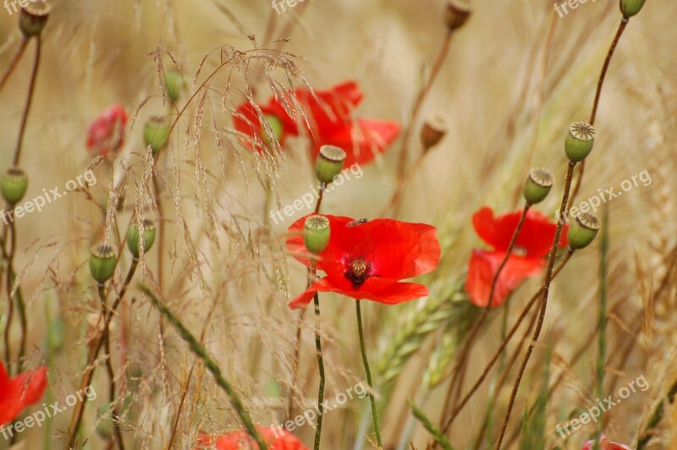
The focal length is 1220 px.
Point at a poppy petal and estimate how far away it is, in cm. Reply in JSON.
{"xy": [505, 279], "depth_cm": 53.4}
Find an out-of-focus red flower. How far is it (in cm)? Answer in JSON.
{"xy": [325, 121], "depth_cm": 59.8}
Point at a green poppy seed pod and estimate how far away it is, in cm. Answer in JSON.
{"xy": [579, 141], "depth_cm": 45.8}
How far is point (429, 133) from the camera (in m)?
0.629
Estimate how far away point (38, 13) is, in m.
0.529
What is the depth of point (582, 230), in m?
0.469
